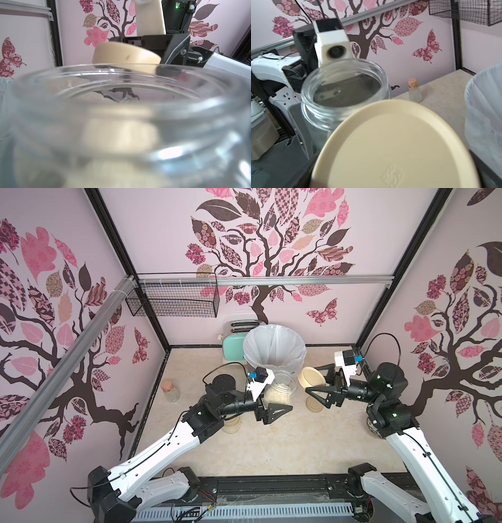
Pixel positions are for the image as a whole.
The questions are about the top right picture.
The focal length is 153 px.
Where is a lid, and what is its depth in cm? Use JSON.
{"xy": [394, 162], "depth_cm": 7.3}
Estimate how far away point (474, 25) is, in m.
0.76
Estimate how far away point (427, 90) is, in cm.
83.9
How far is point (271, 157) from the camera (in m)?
0.71
